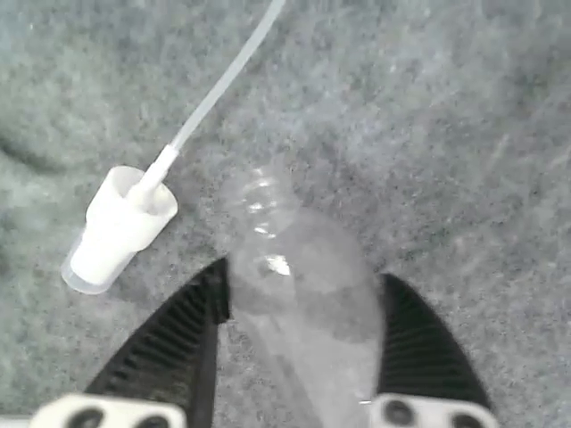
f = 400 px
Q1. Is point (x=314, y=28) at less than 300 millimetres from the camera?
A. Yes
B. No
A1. A

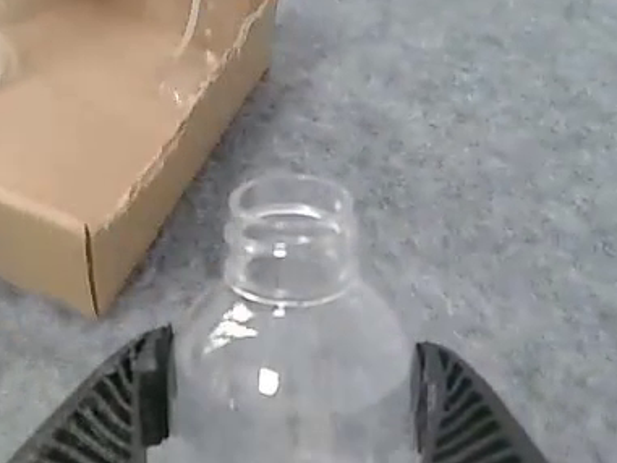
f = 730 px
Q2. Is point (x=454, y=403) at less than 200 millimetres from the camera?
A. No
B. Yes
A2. B

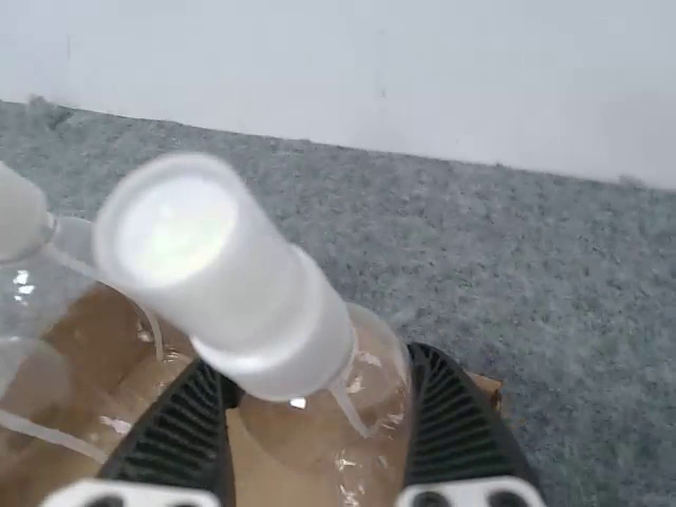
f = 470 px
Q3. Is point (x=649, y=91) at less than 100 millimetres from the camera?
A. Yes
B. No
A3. B

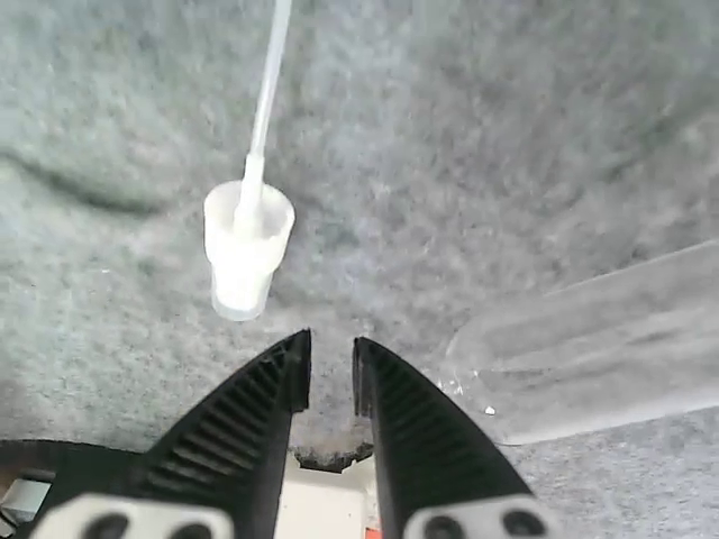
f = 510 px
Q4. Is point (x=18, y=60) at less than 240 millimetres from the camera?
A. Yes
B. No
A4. A

